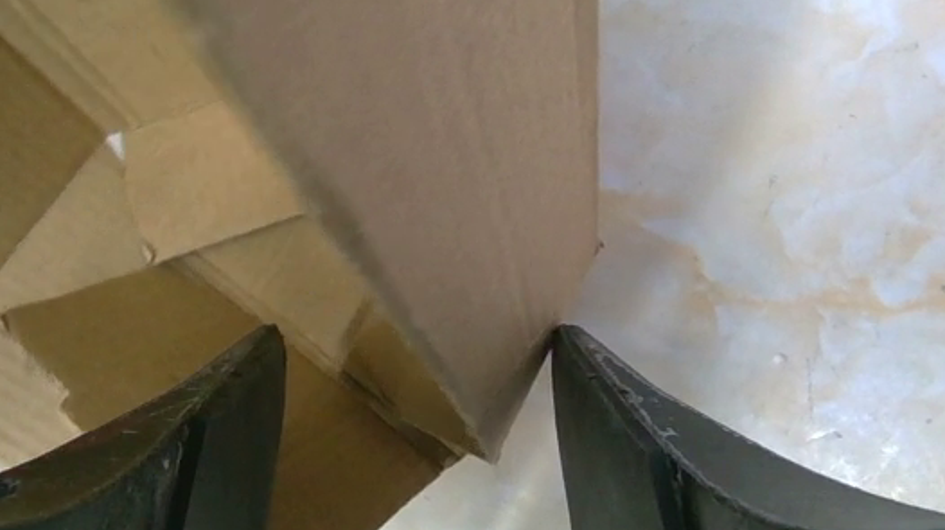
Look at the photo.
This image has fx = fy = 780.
- Gripper pointing at the box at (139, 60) with under 3 cm of offset from its axis? Format: JSON
- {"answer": false}
- how far ahead of the gripper tips is the box along its axis
(in centimetres) Format: JSON
- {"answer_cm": 5.3}
